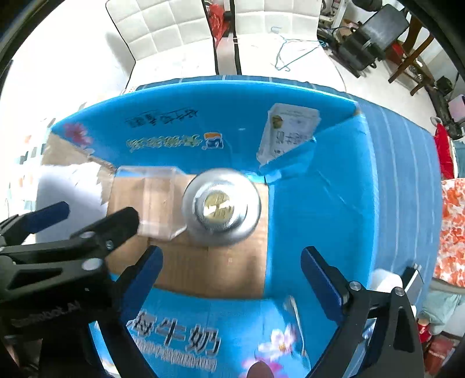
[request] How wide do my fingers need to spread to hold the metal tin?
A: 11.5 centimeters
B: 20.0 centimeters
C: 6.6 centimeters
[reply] C: 6.6 centimeters
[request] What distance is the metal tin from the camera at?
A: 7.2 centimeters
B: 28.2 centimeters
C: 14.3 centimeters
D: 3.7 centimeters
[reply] C: 14.3 centimeters
